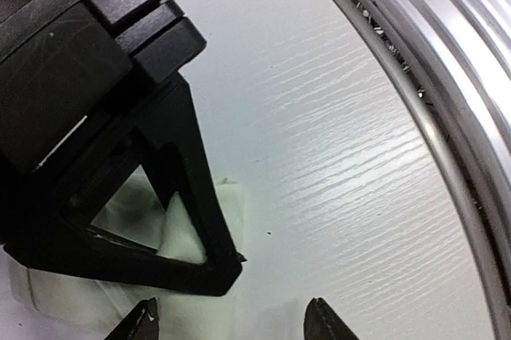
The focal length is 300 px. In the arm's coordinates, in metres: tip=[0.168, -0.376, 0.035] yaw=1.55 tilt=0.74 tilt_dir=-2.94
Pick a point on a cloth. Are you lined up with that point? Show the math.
Cloth: pixel (197, 322)
Where the gripper would land if it went straight down: (245, 299)
Offset right in the image ≈ -0.019 m
Offset up in the image ≈ -0.009 m
Image right, in the arm's axes = (cos(yaw), sin(yaw)) = (cos(1.55), sin(1.55)) = (0.021, 1.000)
Image up, in the arm's axes = (-sin(yaw), cos(yaw)) = (-1.000, 0.021)
Move = offset right × image right + offset up × image up = -0.019 × (0.021, 1.000) + (-0.009) × (-1.000, 0.021) = (0.009, -0.019) m
Goal = tip + move = (0.168, -0.376) + (0.009, -0.019) = (0.177, -0.395) m
Length of the move = √(0.009² + (-0.019)²) = 0.021 m
Lined up (within 0.02 m)? 0.021 ≥ 0.02, so no
